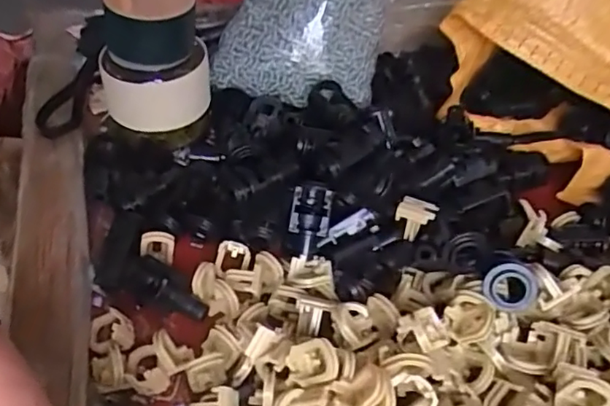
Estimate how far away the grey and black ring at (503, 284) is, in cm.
31.0
